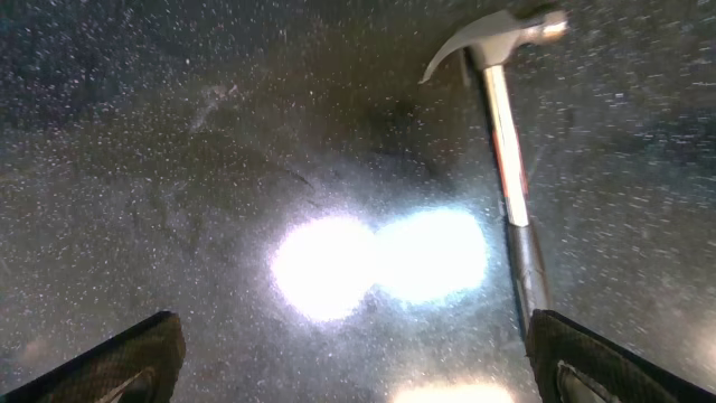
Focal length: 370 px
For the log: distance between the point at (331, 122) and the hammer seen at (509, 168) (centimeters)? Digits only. 9.7
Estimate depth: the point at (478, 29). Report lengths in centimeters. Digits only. 17.8
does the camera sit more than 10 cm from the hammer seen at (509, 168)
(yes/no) Yes.
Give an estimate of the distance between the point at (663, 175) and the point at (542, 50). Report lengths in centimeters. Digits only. 8.9
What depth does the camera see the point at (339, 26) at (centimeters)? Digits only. 18.8
